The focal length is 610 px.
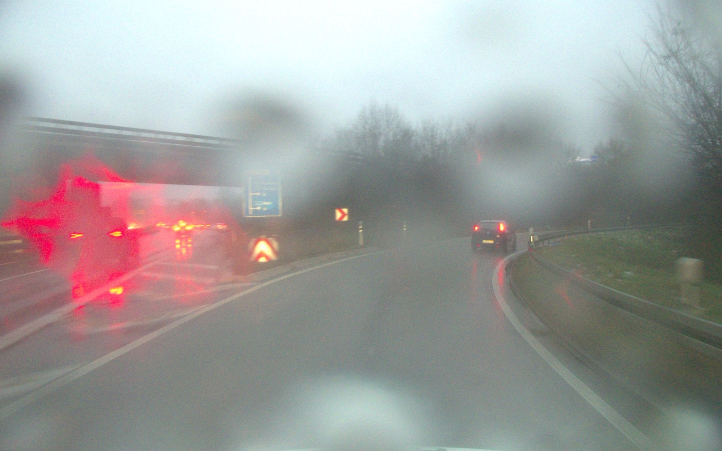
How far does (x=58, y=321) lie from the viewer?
9.51m

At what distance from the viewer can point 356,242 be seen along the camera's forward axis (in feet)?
85.9

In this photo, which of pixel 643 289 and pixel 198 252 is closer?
pixel 643 289

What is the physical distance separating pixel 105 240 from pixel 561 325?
55.3ft

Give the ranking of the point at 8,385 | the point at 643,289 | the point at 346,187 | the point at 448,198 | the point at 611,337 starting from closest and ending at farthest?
the point at 8,385 → the point at 643,289 → the point at 611,337 → the point at 346,187 → the point at 448,198

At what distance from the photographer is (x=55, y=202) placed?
4436cm

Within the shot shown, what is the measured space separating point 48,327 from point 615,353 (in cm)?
772

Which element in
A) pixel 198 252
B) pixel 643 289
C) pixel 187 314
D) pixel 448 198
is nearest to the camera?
pixel 643 289

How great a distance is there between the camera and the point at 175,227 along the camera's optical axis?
6675 cm

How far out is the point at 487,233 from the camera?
89.1 ft

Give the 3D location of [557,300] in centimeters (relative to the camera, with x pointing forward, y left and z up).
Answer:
(1089, -353, -129)

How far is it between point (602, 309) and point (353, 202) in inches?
686

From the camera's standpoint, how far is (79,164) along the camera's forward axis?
131 feet

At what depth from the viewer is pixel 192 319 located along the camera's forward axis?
909 centimetres

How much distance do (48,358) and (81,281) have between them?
15481 millimetres

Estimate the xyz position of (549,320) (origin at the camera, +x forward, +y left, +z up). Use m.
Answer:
(9.57, -2.97, -1.42)

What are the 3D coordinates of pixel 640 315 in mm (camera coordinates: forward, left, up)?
(5916, -2726, -842)

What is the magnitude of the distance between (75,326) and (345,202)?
17.7m

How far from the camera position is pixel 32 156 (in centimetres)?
3737

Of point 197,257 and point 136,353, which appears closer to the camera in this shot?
point 136,353

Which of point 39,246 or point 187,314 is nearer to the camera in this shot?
point 187,314

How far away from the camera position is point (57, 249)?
20606mm

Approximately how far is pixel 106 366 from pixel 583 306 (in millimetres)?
7147
